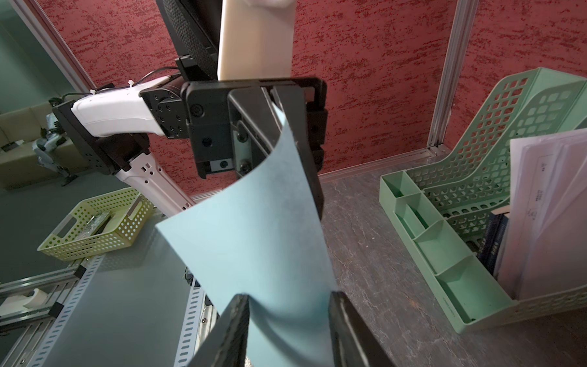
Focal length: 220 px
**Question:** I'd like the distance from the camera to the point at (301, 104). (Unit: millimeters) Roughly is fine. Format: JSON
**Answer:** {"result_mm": 127}

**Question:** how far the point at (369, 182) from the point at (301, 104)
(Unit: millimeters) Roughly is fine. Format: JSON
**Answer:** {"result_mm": 636}

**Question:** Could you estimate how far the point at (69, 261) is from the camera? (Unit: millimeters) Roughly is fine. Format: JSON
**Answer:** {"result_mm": 707}

